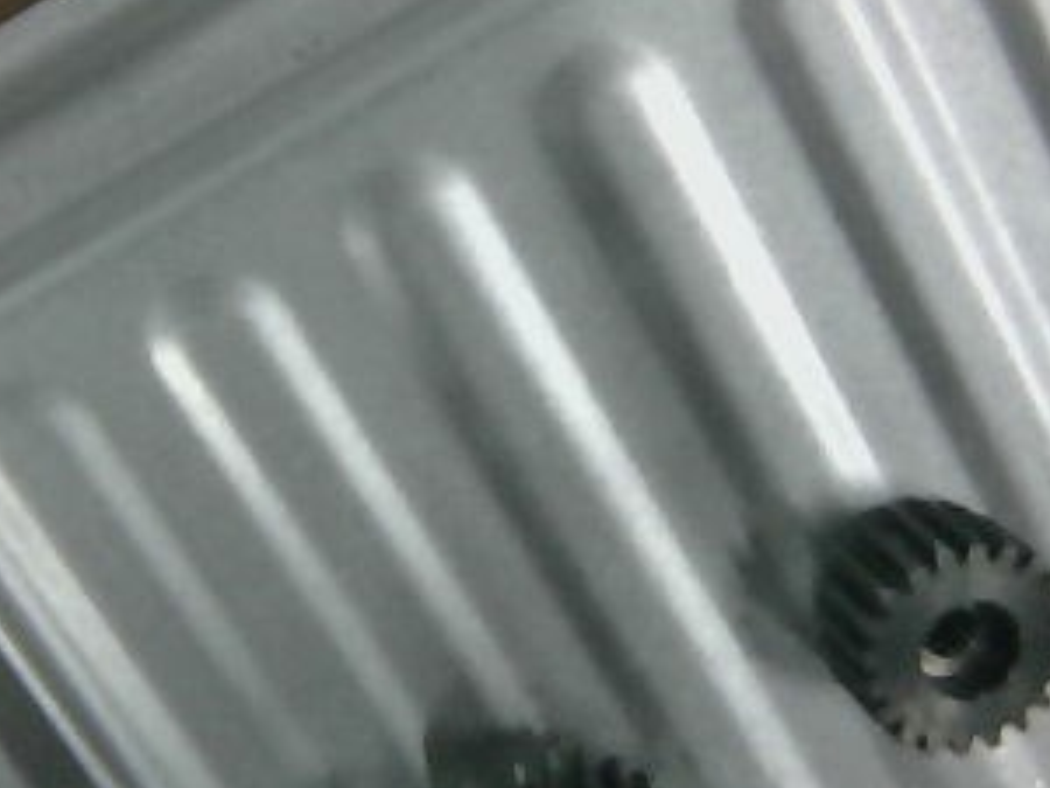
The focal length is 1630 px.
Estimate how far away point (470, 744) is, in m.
0.16
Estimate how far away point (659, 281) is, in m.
0.15
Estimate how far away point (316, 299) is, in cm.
14.9
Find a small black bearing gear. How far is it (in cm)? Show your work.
Pixel: (943, 614)
Endpoints: (856, 524), (1027, 714)
Span in pixels = √((1027 - 856)² + (714 - 524)²) = 256 px
True span ≈ 2.3 cm
Distance = focal length · true span / span in pixels = 1630 · 2.3 / 256 = 14.6 cm
